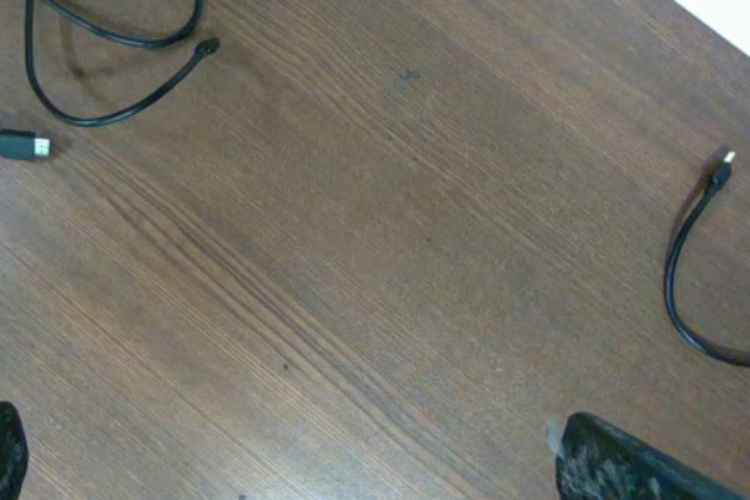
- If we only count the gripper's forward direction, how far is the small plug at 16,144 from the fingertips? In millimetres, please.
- 321 mm
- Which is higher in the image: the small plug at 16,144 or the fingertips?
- The small plug at 16,144
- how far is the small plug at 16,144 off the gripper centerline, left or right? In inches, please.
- Left: 8 in
